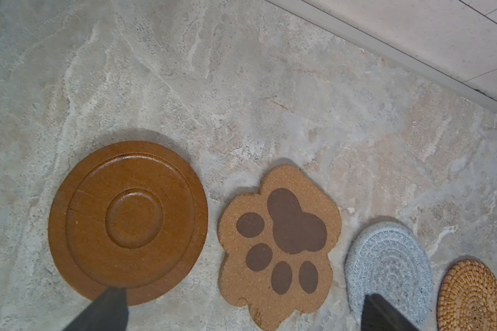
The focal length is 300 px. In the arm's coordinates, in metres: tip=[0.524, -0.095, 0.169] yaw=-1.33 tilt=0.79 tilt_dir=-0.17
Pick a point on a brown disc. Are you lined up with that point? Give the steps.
Brown disc: at (129, 210)
Going straight down, the gripper lands at: (175, 242)
Gap right in the picture ≈ -0.035 m
Gap up in the picture ≈ 0.022 m
Picture right, in the arm's axes = (cos(yaw), sin(yaw)) = (cos(-1.33), sin(-1.33)) = (0.238, -0.971)
Picture up, in the arm's axes = (-sin(yaw), cos(yaw)) = (0.971, 0.238)
Move = gap right · picture right + gap up · picture up = -0.035 · (0.238, -0.971) + 0.022 · (0.971, 0.238) = (0.013, 0.039) m
New position = tip + move = (0.524, -0.095) + (0.013, 0.039) = (0.537, -0.056) m
Distance to move = √(0.013² + 0.039²) = 0.041 m
Lined up (within 0.02 m)? 0.041 ≥ 0.02, so no
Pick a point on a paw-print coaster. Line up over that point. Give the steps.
Paw-print coaster: at (278, 225)
Going straight down, the gripper lands at: (175, 242)
Gap right in the picture ≈ 0.088 m
Gap up in the picture ≈ 0.008 m
Picture right, in the arm's axes = (cos(yaw), sin(yaw)) = (cos(-1.33), sin(-1.33)) = (0.238, -0.971)
Picture up, in the arm's axes = (-sin(yaw), cos(yaw)) = (0.971, 0.238)
Move = gap right · picture right + gap up · picture up = 0.088 · (0.238, -0.971) + 0.008 · (0.971, 0.238) = (0.029, -0.084) m
New position = tip + move = (0.524, -0.095) + (0.029, -0.084) = (0.553, -0.179) m
Distance to move = √(0.029² + (-0.084)²) = 0.089 m
Lined up before moving (within 0.02 m)? 0.089 ≥ 0.02, so no
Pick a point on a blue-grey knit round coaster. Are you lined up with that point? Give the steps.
Blue-grey knit round coaster: at (386, 259)
Going straight down, the gripper lands at: (175, 242)
Gap right in the picture ≈ 0.207 m
Gap up in the picture ≈ -0.025 m
Picture right, in the arm's axes = (cos(yaw), sin(yaw)) = (cos(-1.33), sin(-1.33)) = (0.238, -0.971)
Picture up, in the arm's axes = (-sin(yaw), cos(yaw)) = (0.971, 0.238)
Move = gap right · picture right + gap up · picture up = 0.207 · (0.238, -0.971) + (-0.025) · (0.971, 0.238) = (0.025, -0.207) m
New position = tip + move = (0.524, -0.095) + (0.025, -0.207) = (0.549, -0.302) m
Distance to move = √(0.025² + (-0.207)²) = 0.209 m
Lined up (within 0.02 m)? 0.209 ≥ 0.02, so no
